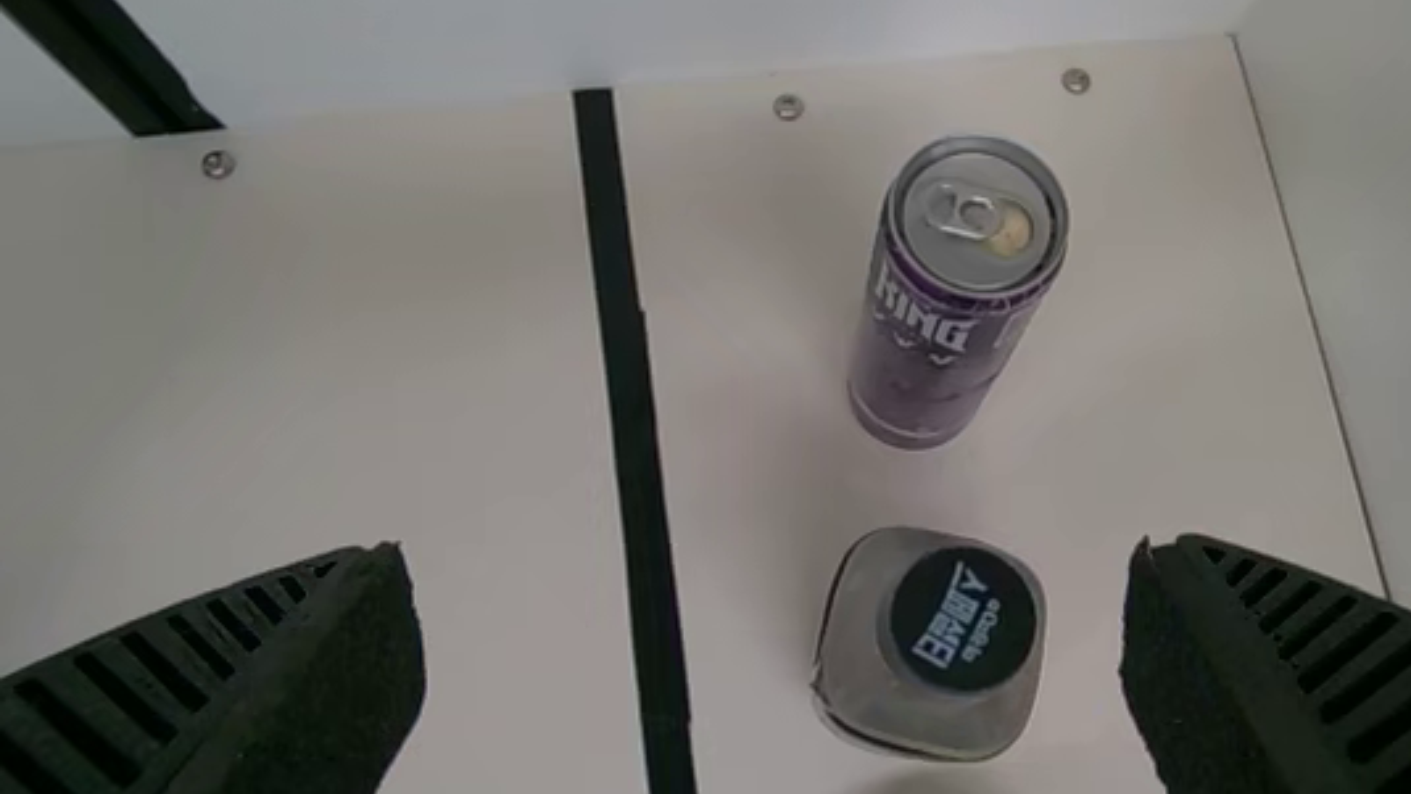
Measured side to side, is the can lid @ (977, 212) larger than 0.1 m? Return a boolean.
false

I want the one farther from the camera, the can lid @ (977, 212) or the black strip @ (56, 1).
black strip

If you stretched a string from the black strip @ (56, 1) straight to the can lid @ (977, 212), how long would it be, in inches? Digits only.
13.9

